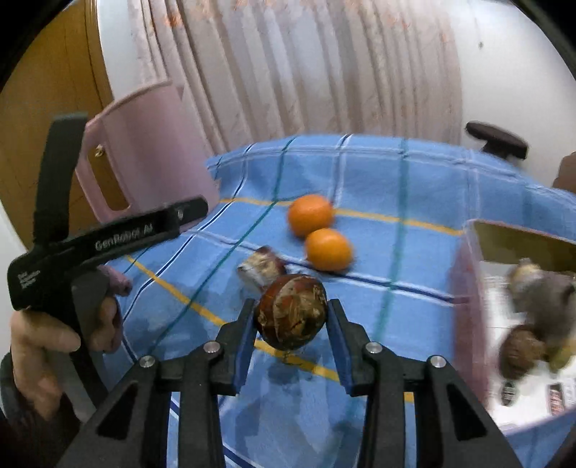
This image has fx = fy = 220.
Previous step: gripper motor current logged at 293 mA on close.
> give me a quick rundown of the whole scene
A hand-held black gripper is holding a dark, shiny round fruit over a table with a blue checked cloth. Two orange fruits and a mottled brownish lump sit just behind it, with a pink pitcher on the left and an open box of items on the right. Pale curtains hang in the background.
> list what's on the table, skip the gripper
A pink pitcher, two orange fruits, a mottled brownish lump, and an open box with some blurry round items in it, all on a blue checked cloth.
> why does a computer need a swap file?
It gives the OS disk space to move memory pages into when RAM runs low.
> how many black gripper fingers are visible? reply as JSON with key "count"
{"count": 2}
> Find which of the dark red-brown round fruit at <291, 311> and the point at <383, 125> lies farther from the camera.
point at <383, 125>
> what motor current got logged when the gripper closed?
293 mA
> distance from camera to the point at <408, 335> (meters)? Just the number.
0.13
